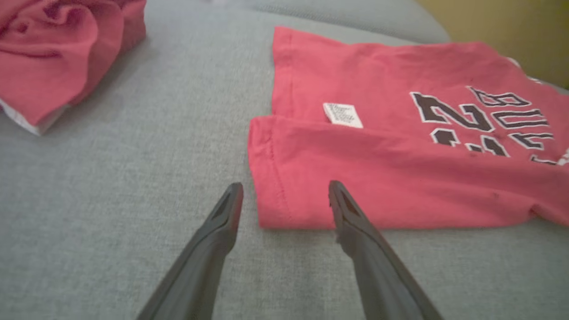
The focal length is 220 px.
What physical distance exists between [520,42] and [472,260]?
0.652 metres

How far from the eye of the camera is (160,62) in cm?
19.4

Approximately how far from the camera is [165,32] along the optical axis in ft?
0.755

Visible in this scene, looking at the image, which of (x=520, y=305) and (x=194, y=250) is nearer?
(x=194, y=250)

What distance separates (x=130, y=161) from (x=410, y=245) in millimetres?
185

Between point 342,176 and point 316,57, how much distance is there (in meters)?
0.133

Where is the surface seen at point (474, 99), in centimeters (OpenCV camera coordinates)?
(20.7, -7.7, 23.0)

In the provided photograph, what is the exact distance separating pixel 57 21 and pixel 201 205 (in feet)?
0.505

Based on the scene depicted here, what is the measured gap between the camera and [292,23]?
11.94 inches

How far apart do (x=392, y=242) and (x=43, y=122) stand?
9.23 inches

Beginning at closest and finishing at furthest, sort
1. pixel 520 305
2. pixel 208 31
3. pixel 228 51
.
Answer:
pixel 520 305
pixel 228 51
pixel 208 31

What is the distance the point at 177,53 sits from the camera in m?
0.206

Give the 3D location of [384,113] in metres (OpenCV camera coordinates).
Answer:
(0.087, -0.049, 0.188)

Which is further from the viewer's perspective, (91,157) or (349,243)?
(91,157)

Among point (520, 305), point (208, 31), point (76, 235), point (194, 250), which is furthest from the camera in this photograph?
point (208, 31)

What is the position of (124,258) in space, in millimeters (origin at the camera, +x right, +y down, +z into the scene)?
(-82, 46, 108)

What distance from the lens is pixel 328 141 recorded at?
14.7 cm

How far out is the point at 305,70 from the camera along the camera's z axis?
0.201 m

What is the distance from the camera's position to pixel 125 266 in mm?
107

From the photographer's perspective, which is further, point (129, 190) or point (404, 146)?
point (404, 146)

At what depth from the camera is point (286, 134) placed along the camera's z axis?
14.4 cm

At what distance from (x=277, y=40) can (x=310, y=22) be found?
5.82 inches

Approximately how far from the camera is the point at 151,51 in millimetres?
203
